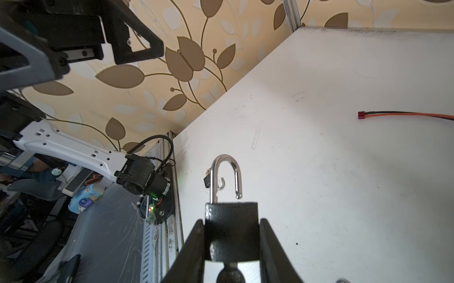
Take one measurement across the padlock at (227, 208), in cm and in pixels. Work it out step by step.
Real size ≈ 3.0 cm
Opposite edges: (205, 209), (257, 208)
Size in the image = √((257 − 205)² + (209 − 208)²) = 52 px
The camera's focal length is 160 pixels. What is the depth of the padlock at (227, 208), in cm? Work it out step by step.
Distance from the camera = focal length × real size / size in the image = 160 × 3.0 / 52 = 9.2 cm
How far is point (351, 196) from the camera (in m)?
0.256
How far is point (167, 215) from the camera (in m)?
0.438
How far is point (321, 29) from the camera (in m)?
0.578
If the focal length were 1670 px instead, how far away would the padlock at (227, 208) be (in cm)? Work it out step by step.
Distance from the camera = focal length × real size / size in the image = 1670 × 3.0 / 52 = 96.3 cm
